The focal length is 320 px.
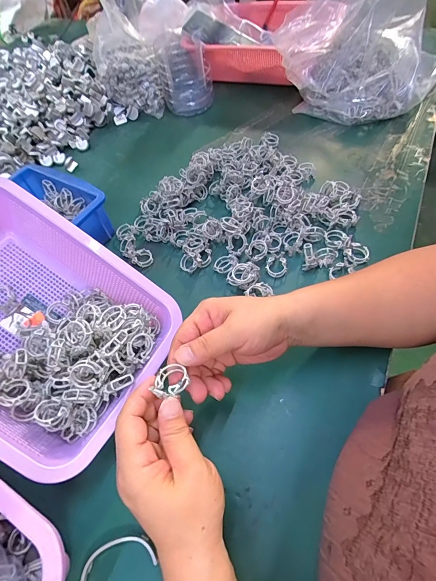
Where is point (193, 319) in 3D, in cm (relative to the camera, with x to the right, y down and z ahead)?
(-2.2, 2.5, 27.7)

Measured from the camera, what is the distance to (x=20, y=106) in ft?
1.961

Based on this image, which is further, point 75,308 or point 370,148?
point 370,148

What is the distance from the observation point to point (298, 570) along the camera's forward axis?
9.90 inches

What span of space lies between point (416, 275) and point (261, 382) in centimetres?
18.4

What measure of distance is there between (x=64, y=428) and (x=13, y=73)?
30.14 inches

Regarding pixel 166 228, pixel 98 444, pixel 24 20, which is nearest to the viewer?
pixel 98 444

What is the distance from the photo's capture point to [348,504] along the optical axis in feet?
0.780

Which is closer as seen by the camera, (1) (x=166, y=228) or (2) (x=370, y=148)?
(1) (x=166, y=228)

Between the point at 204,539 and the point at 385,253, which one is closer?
the point at 204,539

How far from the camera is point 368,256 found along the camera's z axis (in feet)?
1.307

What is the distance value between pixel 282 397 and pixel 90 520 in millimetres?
209

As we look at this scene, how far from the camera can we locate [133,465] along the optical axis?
20.9 cm

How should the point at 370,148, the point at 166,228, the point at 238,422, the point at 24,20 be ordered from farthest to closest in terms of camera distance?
the point at 24,20, the point at 370,148, the point at 166,228, the point at 238,422

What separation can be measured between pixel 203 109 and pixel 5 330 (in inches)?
21.63

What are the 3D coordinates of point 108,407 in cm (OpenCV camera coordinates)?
(-10.5, 11.2, 30.1)

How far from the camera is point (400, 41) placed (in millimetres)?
557

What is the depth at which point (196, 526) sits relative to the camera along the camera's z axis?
202 millimetres

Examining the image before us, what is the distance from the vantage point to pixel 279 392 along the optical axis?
0.329 m

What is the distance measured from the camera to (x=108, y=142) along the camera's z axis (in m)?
0.620

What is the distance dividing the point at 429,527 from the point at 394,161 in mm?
490

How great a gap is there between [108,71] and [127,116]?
81mm

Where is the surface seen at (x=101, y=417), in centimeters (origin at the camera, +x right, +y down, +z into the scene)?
(-11.0, 12.0, 29.7)
